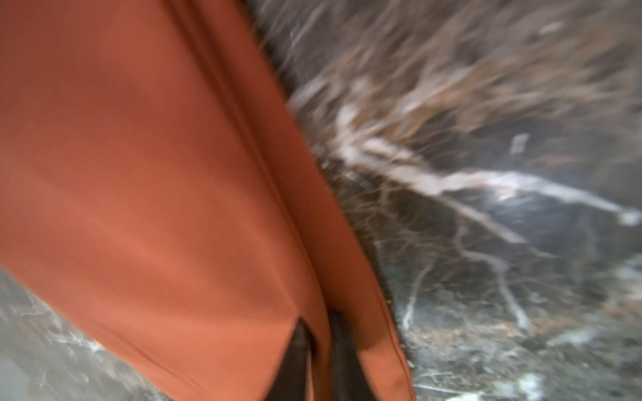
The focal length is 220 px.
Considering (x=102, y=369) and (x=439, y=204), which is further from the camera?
(x=102, y=369)

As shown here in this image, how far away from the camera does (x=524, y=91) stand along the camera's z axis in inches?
2.20

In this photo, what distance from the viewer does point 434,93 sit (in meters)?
0.062

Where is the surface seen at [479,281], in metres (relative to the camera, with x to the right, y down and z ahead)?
(0.057, 0.027, 0.080)

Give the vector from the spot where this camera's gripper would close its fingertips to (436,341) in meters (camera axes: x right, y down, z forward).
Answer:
(0.050, 0.006, 0.001)

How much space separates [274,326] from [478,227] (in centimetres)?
10.4

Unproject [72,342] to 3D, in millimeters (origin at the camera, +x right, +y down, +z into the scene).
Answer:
(-289, 155, 262)

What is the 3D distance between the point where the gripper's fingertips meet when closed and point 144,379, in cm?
25.9

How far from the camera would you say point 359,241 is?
8.8cm

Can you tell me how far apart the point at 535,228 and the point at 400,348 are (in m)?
0.073

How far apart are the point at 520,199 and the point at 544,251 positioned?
0.019 m

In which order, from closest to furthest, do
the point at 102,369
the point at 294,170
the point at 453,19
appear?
the point at 453,19 < the point at 294,170 < the point at 102,369

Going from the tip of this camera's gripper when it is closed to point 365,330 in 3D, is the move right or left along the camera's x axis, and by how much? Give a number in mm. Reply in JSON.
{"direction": "right", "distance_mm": 20}

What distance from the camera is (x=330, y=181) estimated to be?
0.268ft

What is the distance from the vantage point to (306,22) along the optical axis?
0.211 ft

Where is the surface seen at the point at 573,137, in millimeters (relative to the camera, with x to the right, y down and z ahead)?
(64, -15, 57)

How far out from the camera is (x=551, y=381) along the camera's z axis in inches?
3.43

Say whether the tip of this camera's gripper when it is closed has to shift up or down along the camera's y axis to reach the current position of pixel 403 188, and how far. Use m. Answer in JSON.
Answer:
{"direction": "up", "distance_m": 0.054}

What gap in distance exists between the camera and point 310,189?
84mm

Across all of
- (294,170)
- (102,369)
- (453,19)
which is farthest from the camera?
(102,369)

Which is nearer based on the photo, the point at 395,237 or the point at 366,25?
the point at 366,25

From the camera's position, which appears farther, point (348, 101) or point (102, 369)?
point (102, 369)

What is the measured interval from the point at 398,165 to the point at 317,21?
0.150 ft

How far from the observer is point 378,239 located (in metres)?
0.085

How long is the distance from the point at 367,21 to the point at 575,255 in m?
0.088

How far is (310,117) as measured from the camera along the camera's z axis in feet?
0.245
